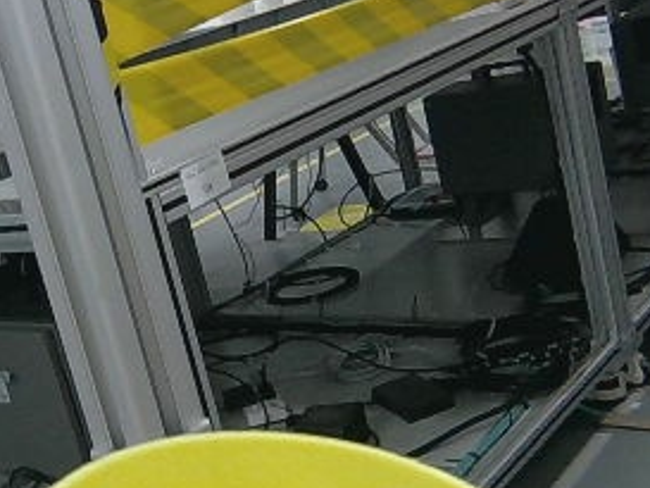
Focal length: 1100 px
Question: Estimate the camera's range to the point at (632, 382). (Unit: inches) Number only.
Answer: 89.5

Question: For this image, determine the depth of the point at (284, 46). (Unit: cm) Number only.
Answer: 149.7

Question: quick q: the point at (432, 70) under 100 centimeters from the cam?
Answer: No

